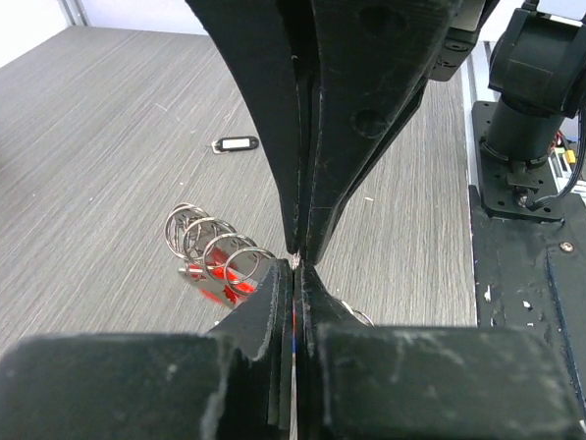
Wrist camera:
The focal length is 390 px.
Which of the spot at pixel (x=486, y=217) and the spot at pixel (x=258, y=341) is at the greater distance from the camera?
A. the spot at pixel (x=258, y=341) B. the spot at pixel (x=486, y=217)
=> B. the spot at pixel (x=486, y=217)
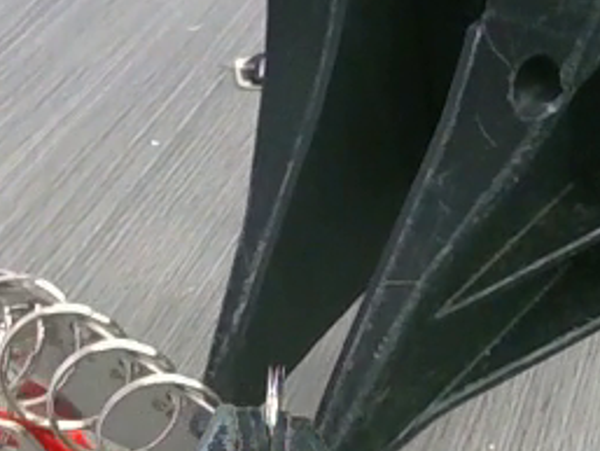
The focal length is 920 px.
Which of the spot at pixel (x=561, y=141) and the spot at pixel (x=201, y=340) is at the greater distance from the camera?
A. the spot at pixel (x=561, y=141) B. the spot at pixel (x=201, y=340)
=> B. the spot at pixel (x=201, y=340)
